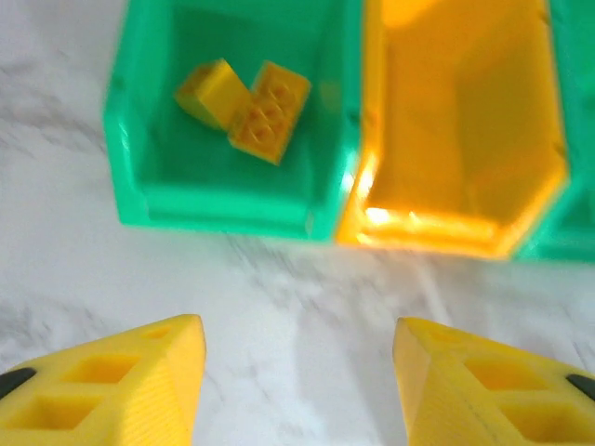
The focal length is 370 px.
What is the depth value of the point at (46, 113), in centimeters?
Roughly 23.1 cm.
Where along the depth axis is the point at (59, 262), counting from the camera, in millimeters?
Roughly 215 mm.
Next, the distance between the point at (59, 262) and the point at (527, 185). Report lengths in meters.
Roughly 0.285 m.
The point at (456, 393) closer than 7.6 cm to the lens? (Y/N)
Y.
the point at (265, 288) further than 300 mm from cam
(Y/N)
N.
